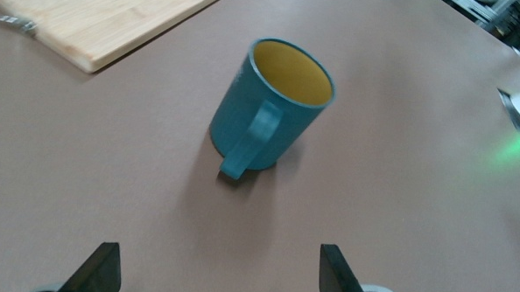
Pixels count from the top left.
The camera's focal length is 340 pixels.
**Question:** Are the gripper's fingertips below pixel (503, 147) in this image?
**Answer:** yes

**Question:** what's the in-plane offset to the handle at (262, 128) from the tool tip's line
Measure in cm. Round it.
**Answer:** 2 right, 5 up

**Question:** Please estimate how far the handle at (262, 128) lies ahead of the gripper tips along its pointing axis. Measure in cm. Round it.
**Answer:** 8

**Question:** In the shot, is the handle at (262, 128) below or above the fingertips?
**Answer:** above

